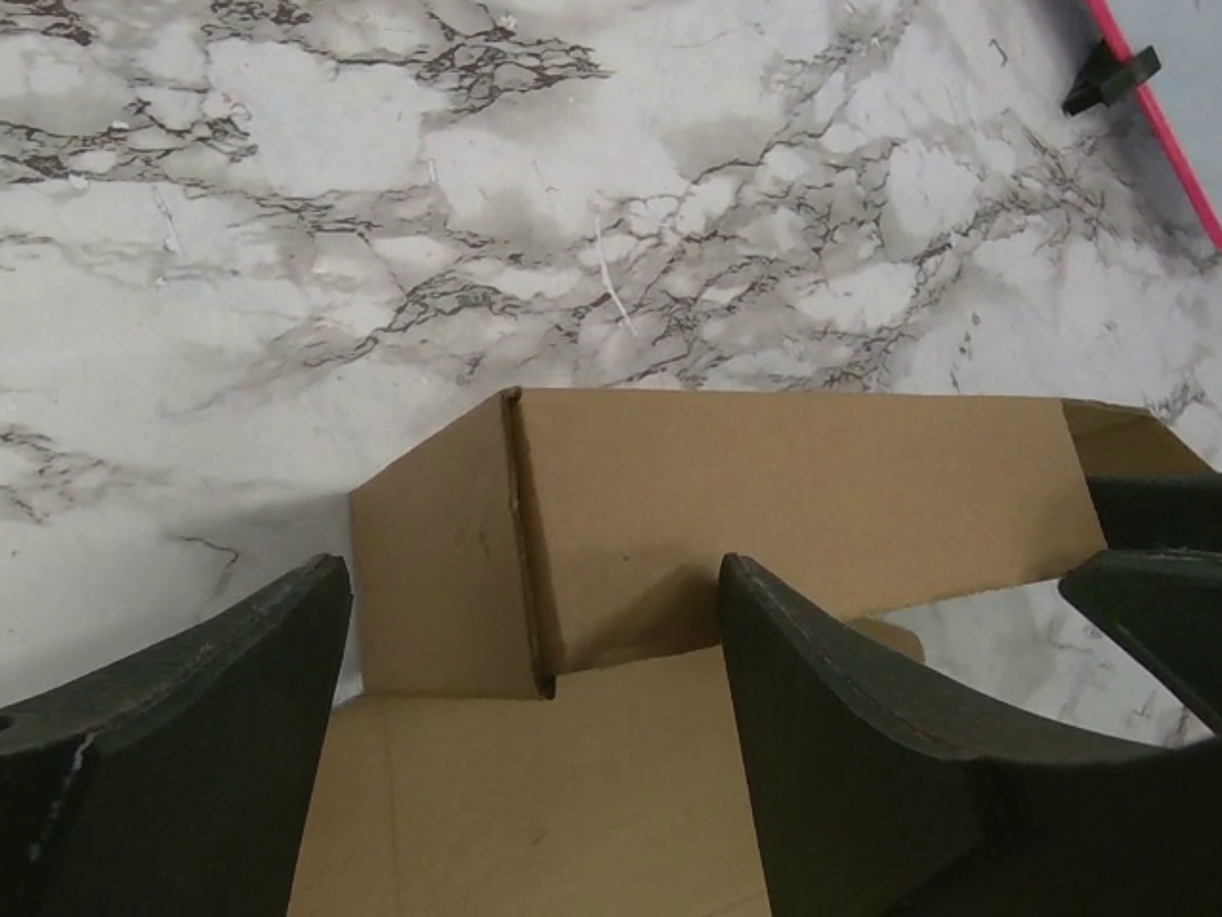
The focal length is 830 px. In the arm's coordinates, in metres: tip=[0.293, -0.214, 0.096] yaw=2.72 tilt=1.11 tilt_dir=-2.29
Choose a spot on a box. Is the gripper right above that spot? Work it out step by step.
Box: pixel (531, 791)
Where the gripper would land: (530, 572)
Gap right in the image ≈ 0.048 m
Gap up in the image ≈ -0.060 m
Image right, in the arm's axes = (cos(yaw), sin(yaw)) = (cos(2.72), sin(2.72)) = (-0.912, 0.409)
Image up, in the arm's axes = (-sin(yaw), cos(yaw)) = (-0.409, -0.912)
Move = gap right · image right + gap up · image up = 0.048 · (-0.912, 0.409) + (-0.060) · (-0.409, -0.912) = (-0.019, 0.074) m
Goal = tip + move = (0.293, -0.214) + (-0.019, 0.074) = (0.274, -0.140) m
Length of the move = √((-0.019)² + 0.074²) = 0.076 m
Lined up (within 0.02 m)? 0.076 ≥ 0.02, so no
